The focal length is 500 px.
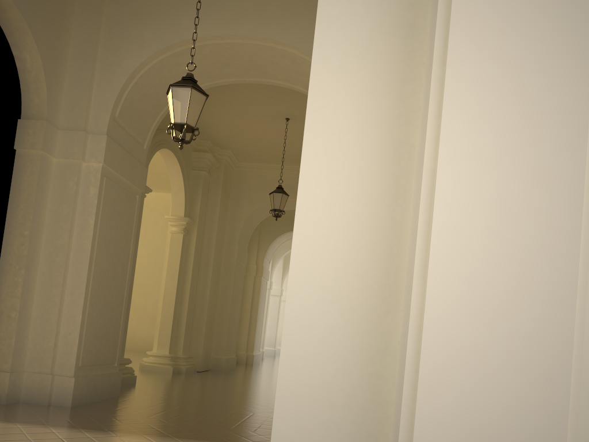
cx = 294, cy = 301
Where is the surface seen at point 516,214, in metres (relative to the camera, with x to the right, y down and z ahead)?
(0.85, -0.33, 1.93)

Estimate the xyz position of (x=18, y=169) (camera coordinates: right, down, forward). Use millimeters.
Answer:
(-3928, -1878, 7173)

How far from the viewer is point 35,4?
265 inches

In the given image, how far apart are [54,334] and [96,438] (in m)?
2.34

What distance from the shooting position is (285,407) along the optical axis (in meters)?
2.38

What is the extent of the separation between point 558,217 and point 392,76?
3.53 ft

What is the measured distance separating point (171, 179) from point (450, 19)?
1238cm

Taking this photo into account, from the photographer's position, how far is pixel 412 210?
231cm

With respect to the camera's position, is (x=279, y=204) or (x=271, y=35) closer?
(x=271, y=35)

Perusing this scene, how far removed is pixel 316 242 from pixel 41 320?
6.16 m

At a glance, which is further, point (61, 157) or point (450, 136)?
point (61, 157)

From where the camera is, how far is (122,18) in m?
7.61

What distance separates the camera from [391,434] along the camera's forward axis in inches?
89.9

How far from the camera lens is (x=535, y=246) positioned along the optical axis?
192cm

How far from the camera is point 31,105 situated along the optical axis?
23.6 ft

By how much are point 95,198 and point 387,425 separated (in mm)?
6461

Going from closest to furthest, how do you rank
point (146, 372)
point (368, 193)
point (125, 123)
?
point (368, 193) → point (125, 123) → point (146, 372)

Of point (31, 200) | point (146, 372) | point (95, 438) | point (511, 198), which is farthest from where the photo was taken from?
point (146, 372)

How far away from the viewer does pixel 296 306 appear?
94.8 inches

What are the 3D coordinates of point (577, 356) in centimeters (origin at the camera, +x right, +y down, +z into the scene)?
(107, 21, 190)

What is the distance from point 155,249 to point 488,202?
20172 mm

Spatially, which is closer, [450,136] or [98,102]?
[450,136]

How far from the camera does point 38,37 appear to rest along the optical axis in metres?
6.86
